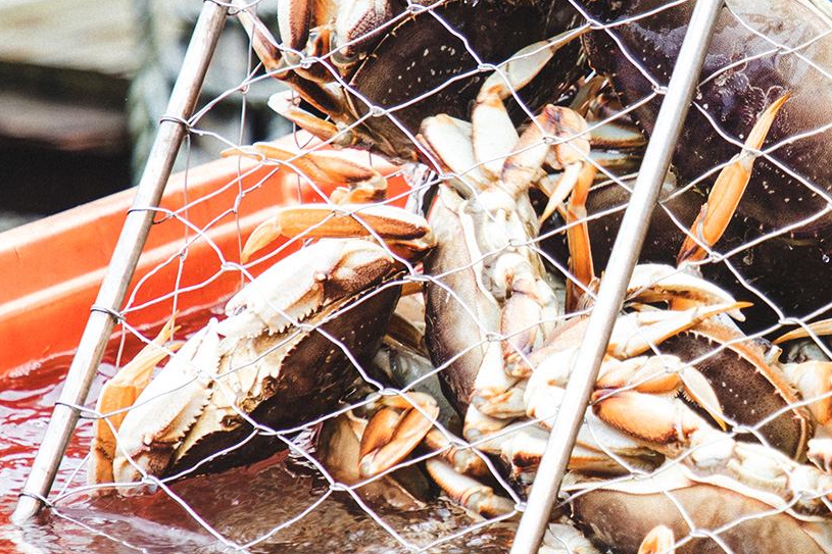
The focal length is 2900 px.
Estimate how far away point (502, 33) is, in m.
1.28
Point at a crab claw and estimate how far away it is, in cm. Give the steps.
Pixel: (343, 225)
Edge pixels: (251, 232), (425, 225)
Span in the image = √((425 − 251)² + (232 − 225)²) = 174 px
Physical span ≈ 7.3 cm
Distance from the camera = focal length × physical span ÷ span in the image = 2900 × 7.3 ÷ 174 = 121.7 cm
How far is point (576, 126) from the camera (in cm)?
124.9
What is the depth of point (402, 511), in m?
1.20
